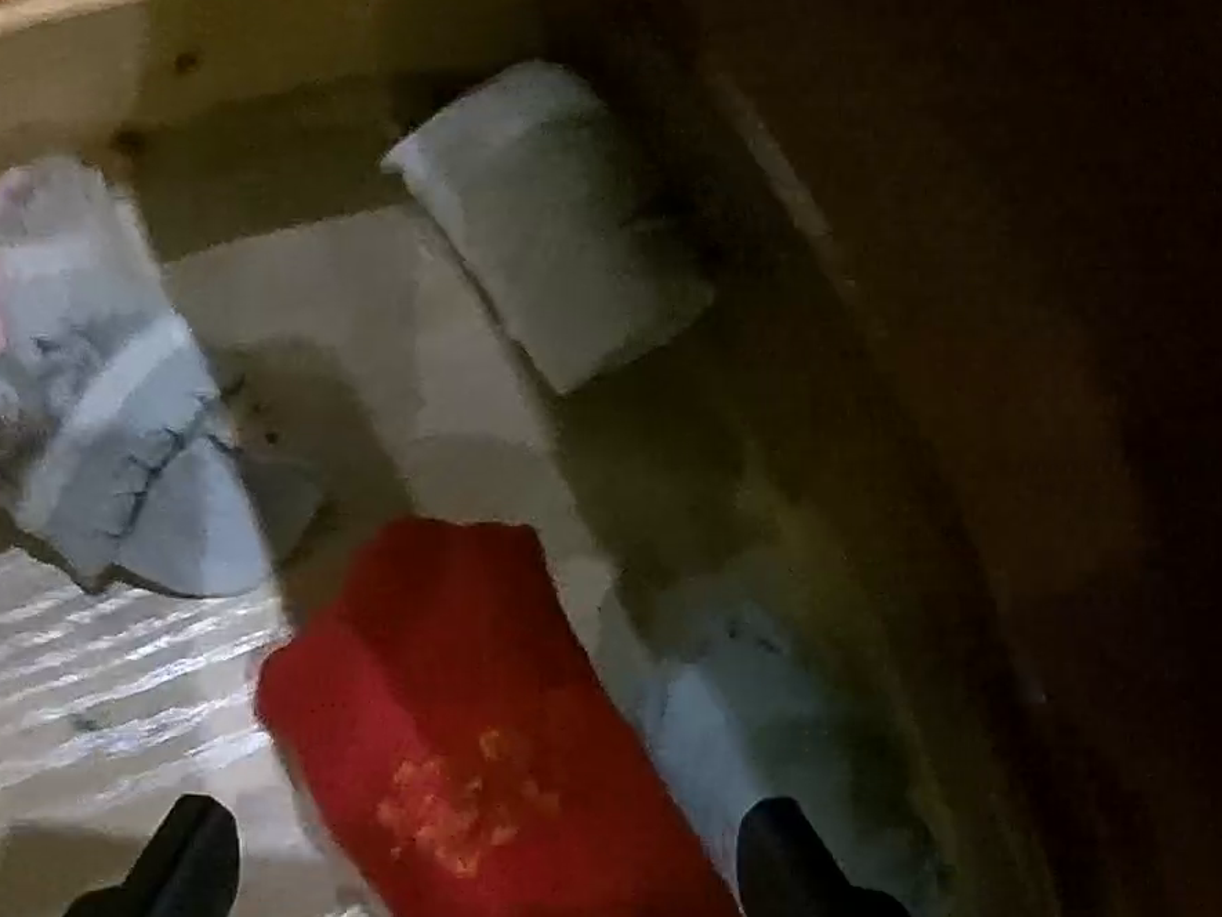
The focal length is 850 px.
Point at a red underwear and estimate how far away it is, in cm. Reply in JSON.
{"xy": [503, 809], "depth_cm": 17.0}
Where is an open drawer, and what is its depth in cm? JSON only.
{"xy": [18, 93], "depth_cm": 15.5}
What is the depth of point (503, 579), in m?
0.184
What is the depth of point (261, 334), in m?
0.217
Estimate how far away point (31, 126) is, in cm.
16.8
